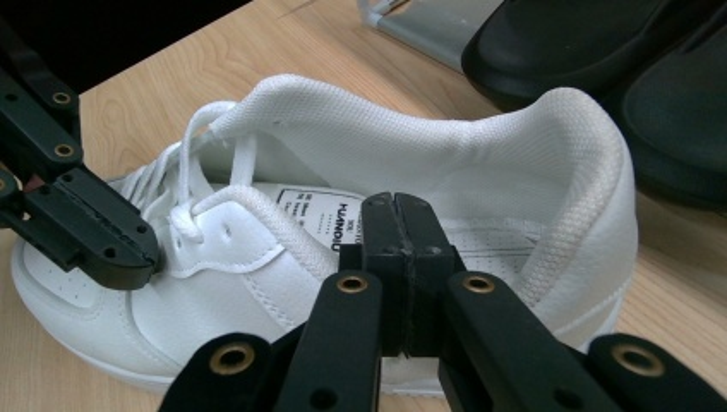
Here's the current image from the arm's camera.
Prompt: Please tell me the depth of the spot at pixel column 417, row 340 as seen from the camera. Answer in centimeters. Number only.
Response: 7.9

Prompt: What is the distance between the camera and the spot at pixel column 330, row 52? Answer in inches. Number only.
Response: 12.6

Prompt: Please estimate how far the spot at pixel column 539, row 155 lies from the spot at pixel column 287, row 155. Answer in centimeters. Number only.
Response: 8.5

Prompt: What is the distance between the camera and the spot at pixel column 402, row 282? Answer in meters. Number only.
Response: 0.080

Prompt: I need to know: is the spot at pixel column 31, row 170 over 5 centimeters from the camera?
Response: Yes.

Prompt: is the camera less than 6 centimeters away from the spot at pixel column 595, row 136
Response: No.

